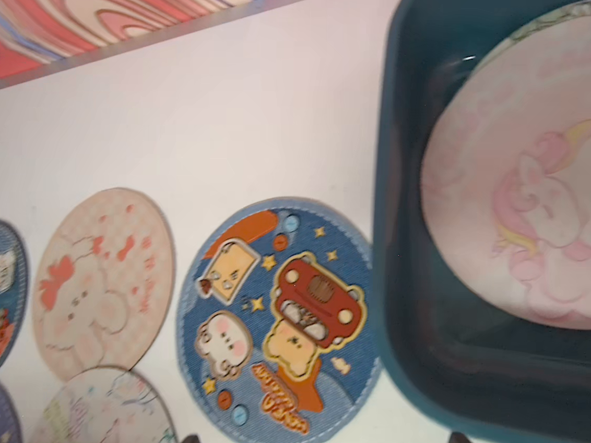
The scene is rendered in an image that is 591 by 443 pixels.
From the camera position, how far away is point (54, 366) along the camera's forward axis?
350mm

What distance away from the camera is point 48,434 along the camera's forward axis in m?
0.33

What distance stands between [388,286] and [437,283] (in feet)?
0.21

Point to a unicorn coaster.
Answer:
(590, 169)

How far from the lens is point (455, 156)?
0.797 ft

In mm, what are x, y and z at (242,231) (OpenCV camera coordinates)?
(-44, 10, 306)

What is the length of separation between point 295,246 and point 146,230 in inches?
6.12

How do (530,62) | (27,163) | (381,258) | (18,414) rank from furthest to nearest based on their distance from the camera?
(27,163) → (18,414) → (530,62) → (381,258)

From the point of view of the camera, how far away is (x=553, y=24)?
225 millimetres

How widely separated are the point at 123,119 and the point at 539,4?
15.21 inches

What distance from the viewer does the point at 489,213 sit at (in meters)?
0.22

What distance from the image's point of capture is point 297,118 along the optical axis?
0.32 m

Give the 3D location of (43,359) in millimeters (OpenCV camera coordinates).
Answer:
(-244, 128, 358)

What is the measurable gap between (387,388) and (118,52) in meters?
0.46

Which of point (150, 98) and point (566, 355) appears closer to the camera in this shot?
point (566, 355)

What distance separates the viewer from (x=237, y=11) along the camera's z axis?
1.322 feet

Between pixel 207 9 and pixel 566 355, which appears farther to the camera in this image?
pixel 207 9

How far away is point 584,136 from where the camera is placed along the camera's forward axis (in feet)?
0.69
